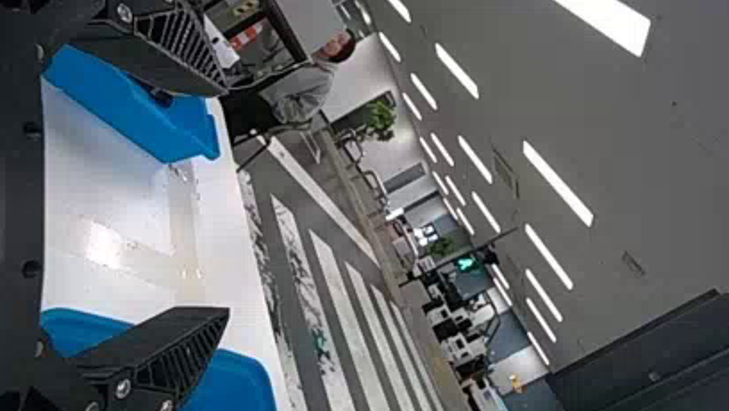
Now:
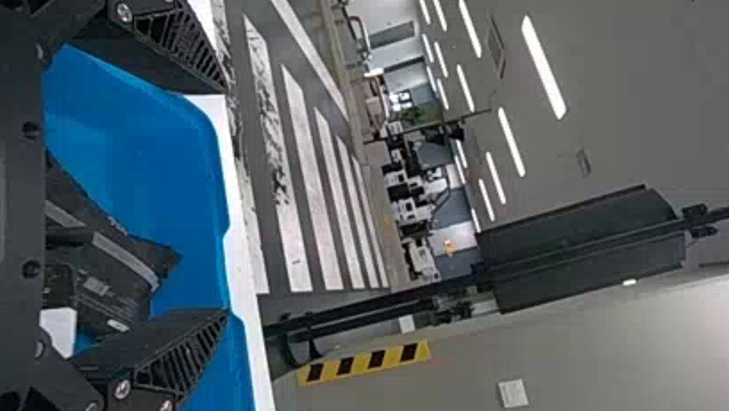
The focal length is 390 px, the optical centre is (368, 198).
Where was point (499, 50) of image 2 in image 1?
[508, 173]
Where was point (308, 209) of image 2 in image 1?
[355, 371]
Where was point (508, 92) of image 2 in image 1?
[529, 208]
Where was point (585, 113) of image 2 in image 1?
[613, 217]
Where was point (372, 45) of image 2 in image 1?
[388, 191]
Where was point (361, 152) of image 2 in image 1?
[398, 296]
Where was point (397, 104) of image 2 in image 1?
[423, 238]
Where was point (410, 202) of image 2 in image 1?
[459, 338]
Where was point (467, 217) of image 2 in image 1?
[525, 342]
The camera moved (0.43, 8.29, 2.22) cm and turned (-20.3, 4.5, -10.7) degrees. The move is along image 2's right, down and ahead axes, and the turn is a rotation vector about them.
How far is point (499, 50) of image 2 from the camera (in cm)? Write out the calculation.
Match in image 1: (508, 173)
Lens distortion: small
With the camera's turn undone = (508, 173) rotated by (20.3, -4.5, 10.7) degrees = (499, 54)
Shift in y = 54 − 50 = 4 px, too small to triangulate
Depth by eye ≈ 567.2 cm
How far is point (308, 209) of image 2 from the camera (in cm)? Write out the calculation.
Match in image 1: (355, 371)
Lens distortion: small
With the camera's turn undone = (355, 371) rotated by (20.3, -4.5, 10.7) degrees = (309, 216)
Shift in y = 216 − 209 = 7 px, too small to triangulate
Depth by eye ≈ 341.1 cm
